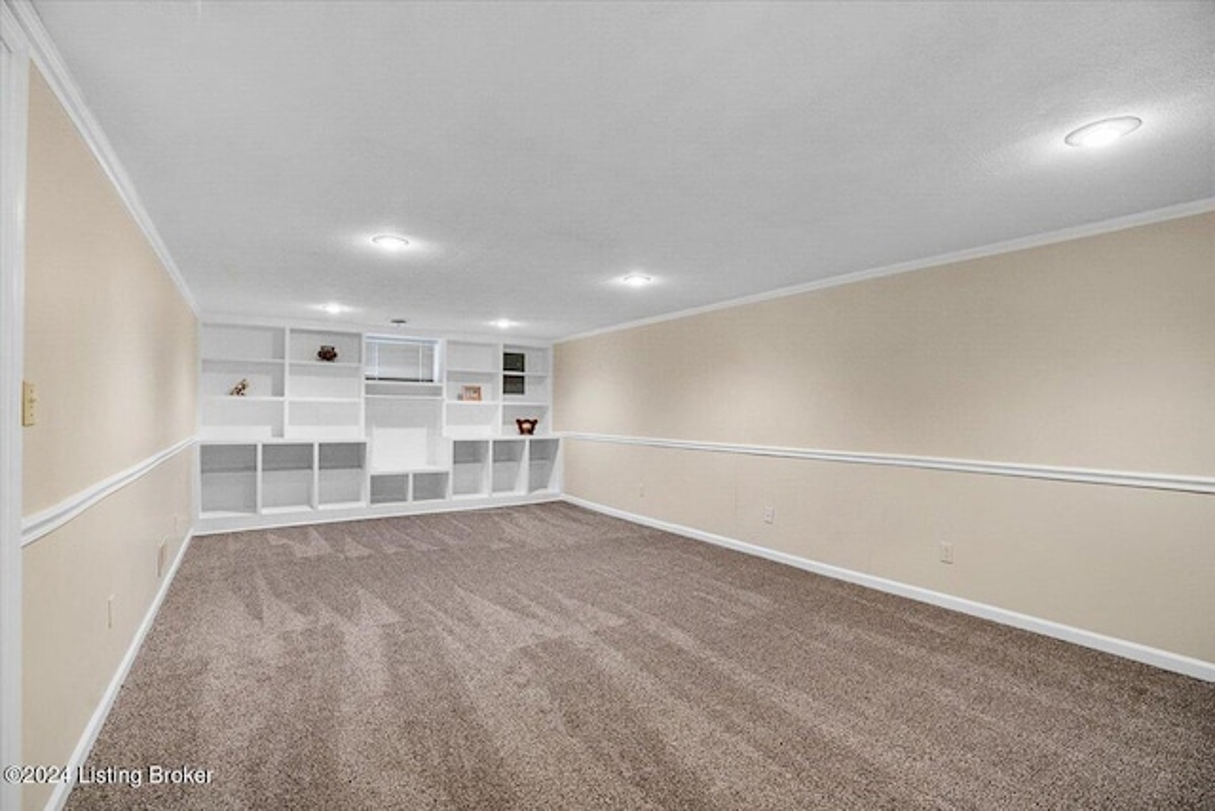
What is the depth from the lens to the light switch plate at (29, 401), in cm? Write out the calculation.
Opposite edges: (29, 381), (27, 427)
Physical size across the line of sight ≈ 11.7 cm
Size in pixels = √((29 - 27)² + (427 - 381)²) = 46 px
Focal length ≈ 580 px
Distance = focal length × physical size / size in pixels = 580 × 11.7 / 46 = 147.5 cm
